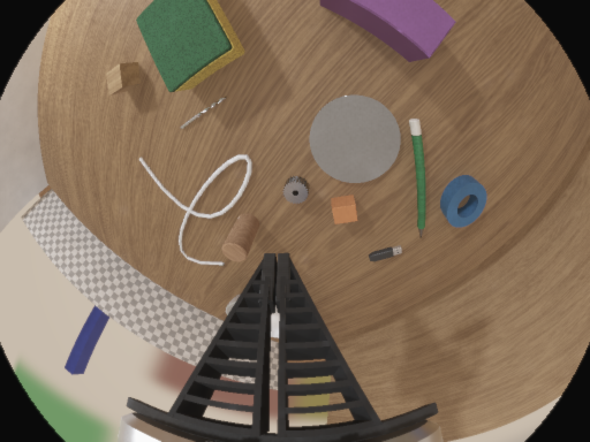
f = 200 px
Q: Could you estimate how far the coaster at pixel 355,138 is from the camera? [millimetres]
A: The depth is 161 mm.
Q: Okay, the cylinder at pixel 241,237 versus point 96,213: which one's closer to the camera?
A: the cylinder at pixel 241,237
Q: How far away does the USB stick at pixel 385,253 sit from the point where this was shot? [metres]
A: Close to 0.236 m.
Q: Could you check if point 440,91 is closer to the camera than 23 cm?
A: yes
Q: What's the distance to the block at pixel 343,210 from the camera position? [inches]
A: The camera is 7.5 in from the block at pixel 343,210.
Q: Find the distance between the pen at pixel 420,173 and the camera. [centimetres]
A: Around 16.4 cm.
